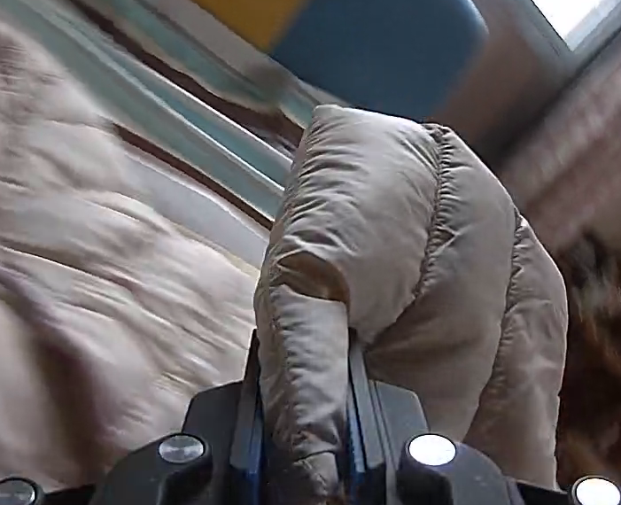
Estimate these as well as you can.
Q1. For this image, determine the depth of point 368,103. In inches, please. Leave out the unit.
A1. 38.6

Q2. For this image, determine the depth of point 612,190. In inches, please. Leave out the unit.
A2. 50.2

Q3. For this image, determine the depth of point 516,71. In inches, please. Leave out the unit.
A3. 52.2

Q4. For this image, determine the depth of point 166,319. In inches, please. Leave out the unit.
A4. 7.3

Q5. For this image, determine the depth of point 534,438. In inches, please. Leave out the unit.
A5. 5.3

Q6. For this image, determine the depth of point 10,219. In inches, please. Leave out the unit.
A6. 6.7

